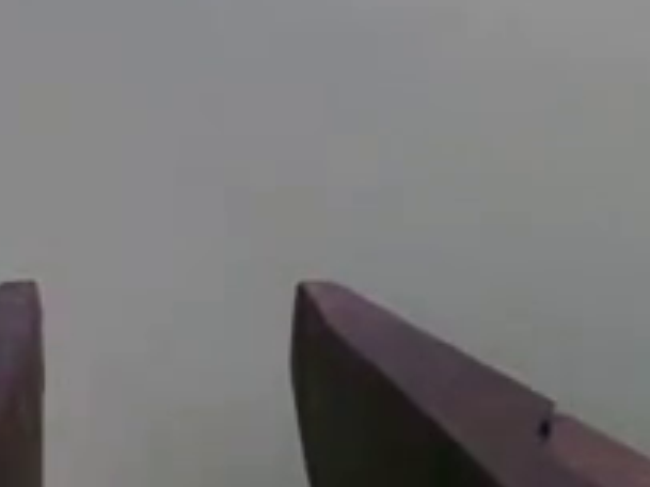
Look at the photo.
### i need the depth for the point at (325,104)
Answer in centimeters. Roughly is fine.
approx. 15 centimeters

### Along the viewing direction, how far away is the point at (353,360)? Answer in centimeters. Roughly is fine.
approx. 9 centimeters

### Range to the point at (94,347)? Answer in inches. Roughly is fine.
approx. 6 inches

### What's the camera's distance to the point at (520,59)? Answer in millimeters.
approx. 145 millimeters

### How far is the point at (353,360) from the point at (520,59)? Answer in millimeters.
approx. 67 millimeters

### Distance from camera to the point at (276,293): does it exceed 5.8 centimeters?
yep

